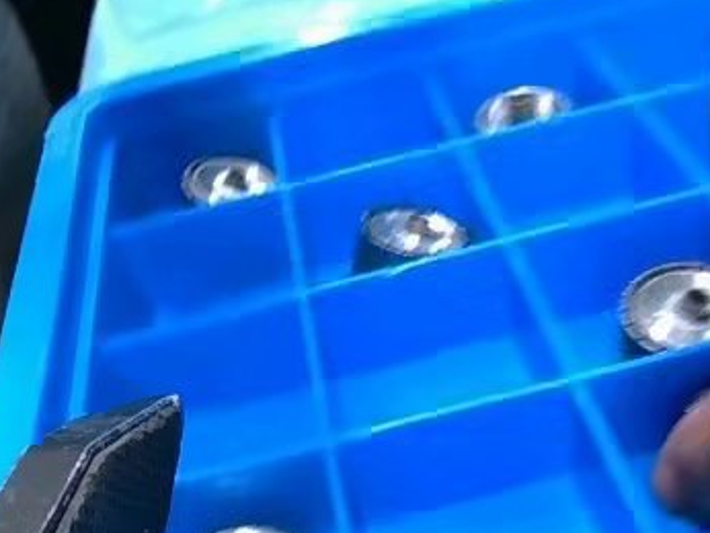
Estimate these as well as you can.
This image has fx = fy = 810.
lens-to-point (409, 474) distance: 174 mm.
dist point (550, 527) to point (275, 234): 114 mm.
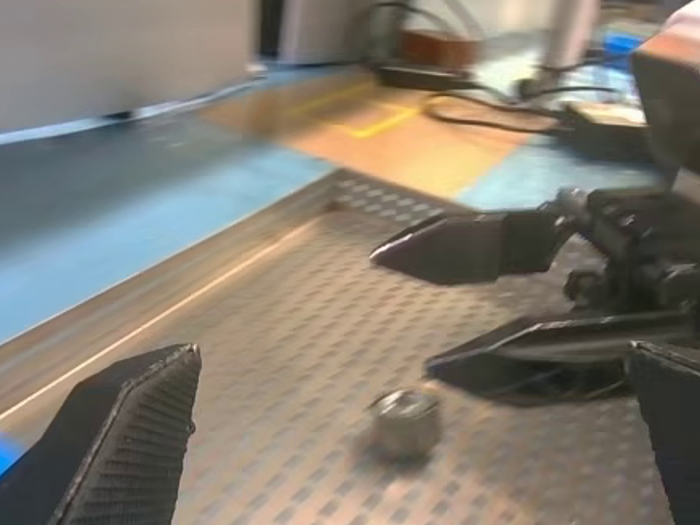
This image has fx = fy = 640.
lens-to-point (252, 207) distance: 566 mm.
dist point (165, 504) to point (252, 207): 491 mm.
